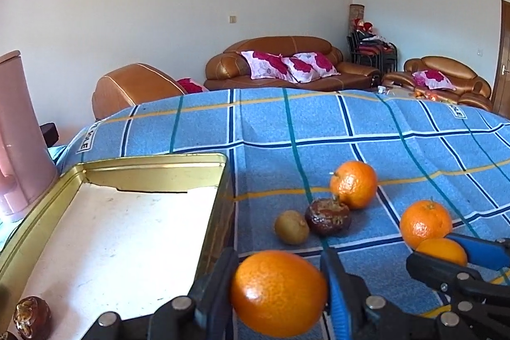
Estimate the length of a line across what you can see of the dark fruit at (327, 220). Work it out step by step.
Actual span ~ 3.1 cm
Opposite edges: (327, 198), (328, 235)
Apparent span = sqrt((328 - 327)**2 + (235 - 198)**2) = 37 px
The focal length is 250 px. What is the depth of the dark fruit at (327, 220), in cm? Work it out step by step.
Distance from the camera = focal length * actual span / apparent span = 250 * 3.1 / 37 = 20.9 cm
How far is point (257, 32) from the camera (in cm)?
260.4
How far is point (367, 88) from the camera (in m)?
2.886
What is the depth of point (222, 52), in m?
2.435
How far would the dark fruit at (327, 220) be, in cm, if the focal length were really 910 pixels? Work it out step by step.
Distance from the camera = focal length * actual span / apparent span = 910 * 3.1 / 37 = 76.2 cm
